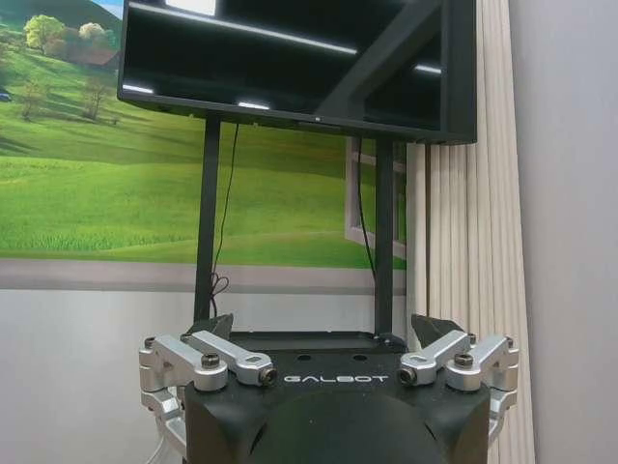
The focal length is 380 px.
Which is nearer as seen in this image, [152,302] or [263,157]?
[152,302]

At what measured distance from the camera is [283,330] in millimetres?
1165

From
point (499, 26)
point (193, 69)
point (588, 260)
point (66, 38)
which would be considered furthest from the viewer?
point (499, 26)

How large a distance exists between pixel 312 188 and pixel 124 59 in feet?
2.040

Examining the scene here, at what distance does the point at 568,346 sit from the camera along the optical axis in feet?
3.476

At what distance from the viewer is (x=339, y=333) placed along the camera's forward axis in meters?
1.119

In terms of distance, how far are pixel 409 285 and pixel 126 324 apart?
85.1 cm

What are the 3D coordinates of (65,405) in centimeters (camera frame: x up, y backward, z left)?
(-46.9, -103.3, 65.6)

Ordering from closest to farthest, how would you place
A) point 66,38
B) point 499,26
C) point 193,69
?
point 193,69 → point 66,38 → point 499,26

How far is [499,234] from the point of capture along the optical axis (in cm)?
117.1

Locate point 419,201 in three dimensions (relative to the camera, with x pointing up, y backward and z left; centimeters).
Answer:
(10.2, -114.9, -35.2)

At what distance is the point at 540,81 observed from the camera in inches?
46.28

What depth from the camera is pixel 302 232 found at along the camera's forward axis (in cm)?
120.2

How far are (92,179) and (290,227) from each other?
59.8cm

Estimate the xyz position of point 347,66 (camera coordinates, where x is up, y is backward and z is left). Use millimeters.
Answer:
(452, -1007, -116)

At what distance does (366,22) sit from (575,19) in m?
0.608

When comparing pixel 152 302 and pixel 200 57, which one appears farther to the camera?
pixel 152 302

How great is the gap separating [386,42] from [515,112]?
542 millimetres

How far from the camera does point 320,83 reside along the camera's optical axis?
3.237 feet

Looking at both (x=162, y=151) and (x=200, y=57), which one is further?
(x=162, y=151)

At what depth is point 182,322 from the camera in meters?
1.108

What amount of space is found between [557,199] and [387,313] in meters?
0.606

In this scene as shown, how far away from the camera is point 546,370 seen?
44.28 inches
